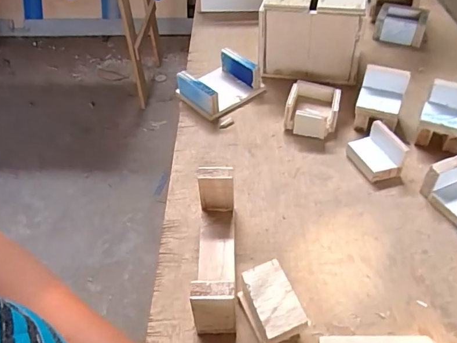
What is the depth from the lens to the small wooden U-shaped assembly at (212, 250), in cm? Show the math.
Opposite edges: (212, 165), (212, 334)
Actual size parallel to the image plane ≈ 18.0 cm
Size in the image = 334 − 165 = 169 px
Focal length ≈ 420 px
Depth = focal length × actual size ÷ size in the image = 420 × 18.0 ÷ 169 = 44.7 cm
